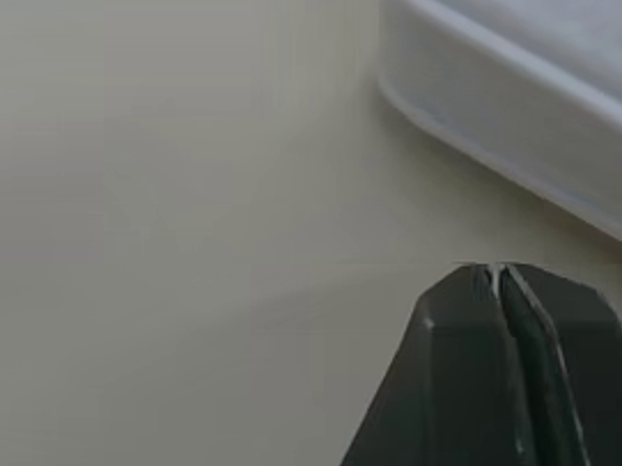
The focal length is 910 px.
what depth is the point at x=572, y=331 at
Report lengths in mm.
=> 71
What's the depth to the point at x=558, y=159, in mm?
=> 114
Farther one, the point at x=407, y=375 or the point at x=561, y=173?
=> point at x=561, y=173
